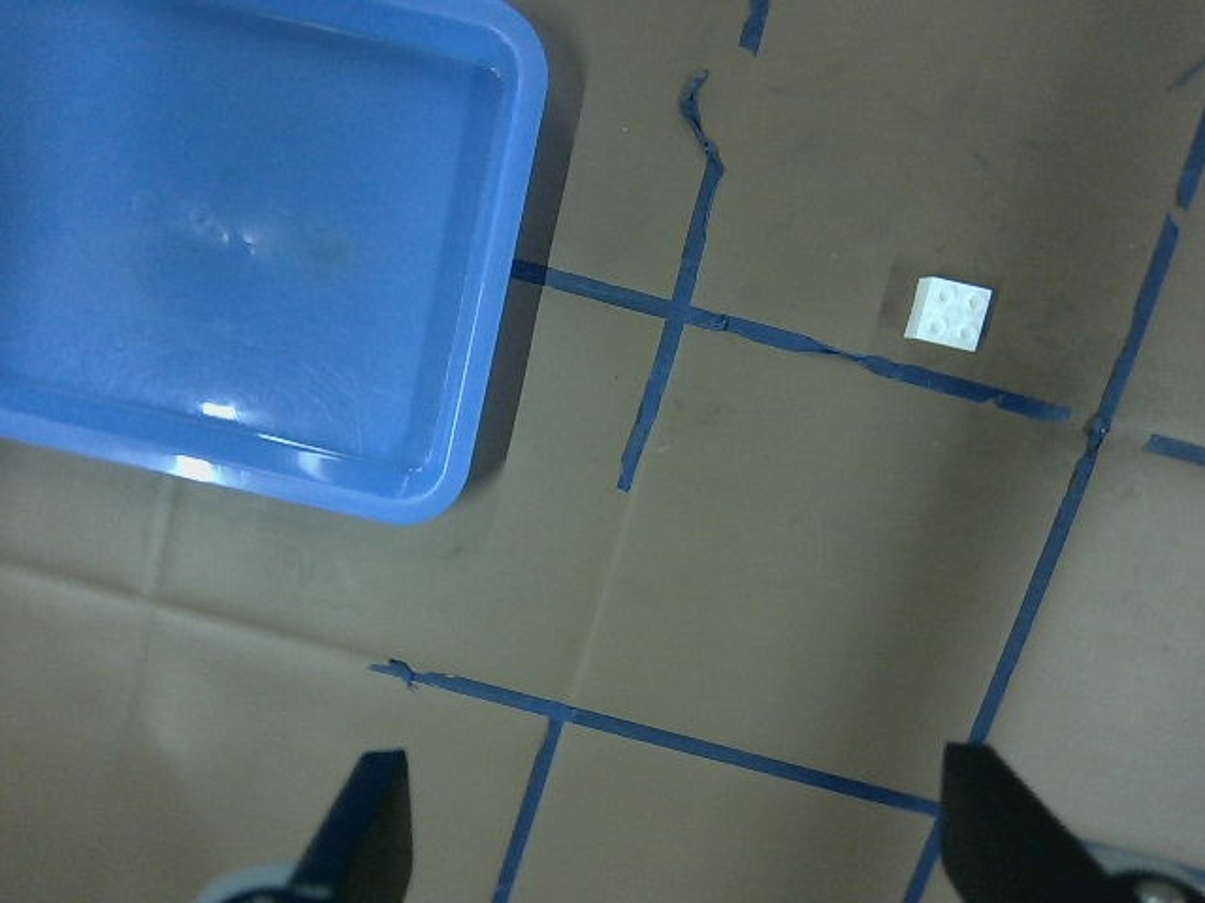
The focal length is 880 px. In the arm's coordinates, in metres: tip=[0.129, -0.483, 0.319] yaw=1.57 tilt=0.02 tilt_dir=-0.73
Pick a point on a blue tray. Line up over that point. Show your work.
Blue tray: at (260, 196)
Spot straight below the gripper: (637, 482)
Offset right in the image ~ -0.193 m
Offset up in the image ~ 0.158 m
Image right, in the arm's axes = (cos(yaw), sin(yaw)) = (cos(1.57), sin(1.57)) = (0.001, 1.000)
Image up, in the arm's axes = (-sin(yaw), cos(yaw)) = (-1.000, 0.001)
Move = offset right * image right + offset up * image up = -0.193 * (0.001, 1.000) + 0.158 * (-1.000, 0.001) = (-0.158, -0.193) m
New position = tip + move = (0.129, -0.483) + (-0.158, -0.193) = (-0.029, -0.676) m
Length of the move = sqrt((-0.158)**2 + (-0.193)**2) = 0.249 m
Lined up before moving (within 0.02 m)? 0.249 >= 0.02, so no
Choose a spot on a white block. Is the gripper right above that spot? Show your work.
White block: at (947, 309)
Spot straight below the gripper: (637, 482)
Offset right in the image ~ 0.158 m
Offset up in the image ~ 0.089 m
Image right, in the arm's axes = (cos(yaw), sin(yaw)) = (cos(1.57), sin(1.57)) = (0.001, 1.000)
Image up, in the arm's axes = (-sin(yaw), cos(yaw)) = (-1.000, 0.001)
Move = offset right * image right + offset up * image up = 0.158 * (0.001, 1.000) + 0.089 * (-1.000, 0.001) = (-0.089, 0.158) m
New position = tip + move = (0.129, -0.483) + (-0.089, 0.158) = (0.040, -0.325) m
Length of the move = sqrt((-0.089)**2 + 0.158**2) = 0.181 m
Lined up (within 0.02 m)? 0.181 >= 0.02, so no
